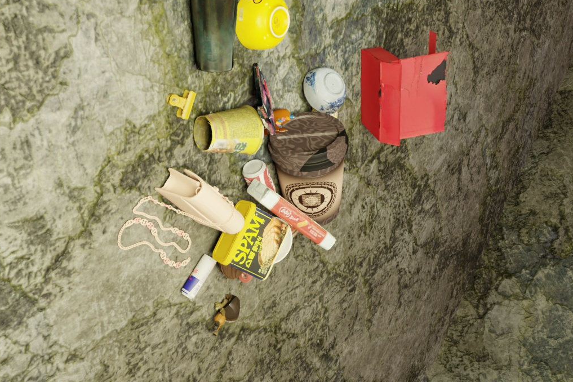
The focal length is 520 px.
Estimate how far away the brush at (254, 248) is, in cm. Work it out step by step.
Opposite edges: (264, 212), (248, 274)
Real span parallel to the image plane ≈ 14.8 cm
Span in pixels = sqrt((264 - 248)^2 + (274 - 212)^2) = 64 px
Depth = focal length * real span / span in pixels = 520 * 14.8 / 64 = 120.2 cm
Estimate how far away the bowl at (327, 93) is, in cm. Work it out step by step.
Opposite edges: (325, 67), (325, 113)
Real span parallel to the image plane ≈ 10.5 cm
Span in pixels = 113 - 67 = 46 px
Depth = focal length * real span / span in pixels = 520 * 10.5 / 46 = 118.7 cm
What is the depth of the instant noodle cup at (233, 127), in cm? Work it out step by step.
Opposite edges: (193, 130), (264, 130)
Real span parallel to the image plane ≈ 13.5 cm
Span in pixels = 264 - 193 = 71 px
Depth = focal length * real span / span in pixels = 520 * 13.5 / 71 = 98.9 cm
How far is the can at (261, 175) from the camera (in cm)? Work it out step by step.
Opposite edges: (243, 179), (273, 179)
Real span parallel to the image plane ≈ 6.4 cm
Span in pixels = 273 - 243 = 30 px
Depth = focal length * real span / span in pixels = 520 * 6.4 / 30 = 110.9 cm
